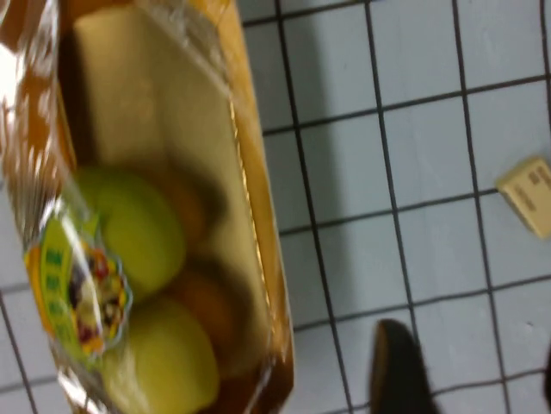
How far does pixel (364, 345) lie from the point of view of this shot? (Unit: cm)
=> About 29.1 centimetres.
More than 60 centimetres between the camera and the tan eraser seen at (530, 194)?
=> No.
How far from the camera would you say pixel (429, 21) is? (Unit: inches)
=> Depth: 10.5 inches.
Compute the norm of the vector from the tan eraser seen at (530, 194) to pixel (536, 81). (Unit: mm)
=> It's about 62 millimetres.
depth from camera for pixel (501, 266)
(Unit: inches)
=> That's 11.1 inches.
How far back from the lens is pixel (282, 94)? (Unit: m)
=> Around 0.271 metres.
